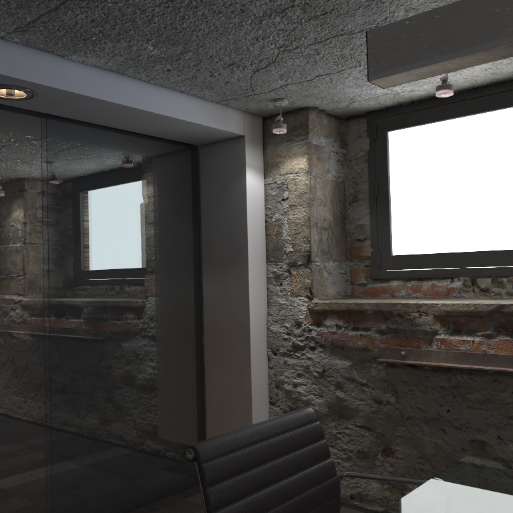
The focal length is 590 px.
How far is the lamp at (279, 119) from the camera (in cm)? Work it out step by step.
Opposite edges: (281, 98), (279, 134)
Real span ≈ 19.2 cm
Apparent span = √((281 − 279)² + (134 − 98)²) = 36 px
Distance from the camera = focal length × real span / apparent span = 590 × 19.2 / 36 = 314.7 cm
